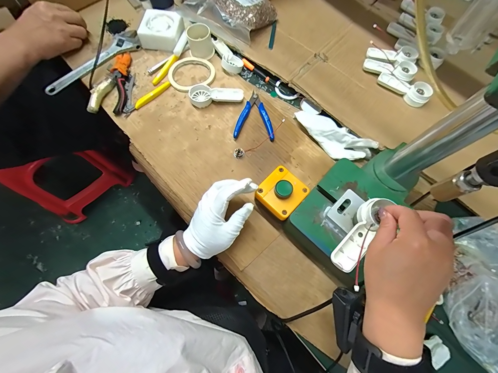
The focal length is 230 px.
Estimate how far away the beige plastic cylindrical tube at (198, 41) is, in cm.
51.2
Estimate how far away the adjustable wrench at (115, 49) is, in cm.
50.1
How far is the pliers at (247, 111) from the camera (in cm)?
47.5
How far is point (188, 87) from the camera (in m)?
0.503
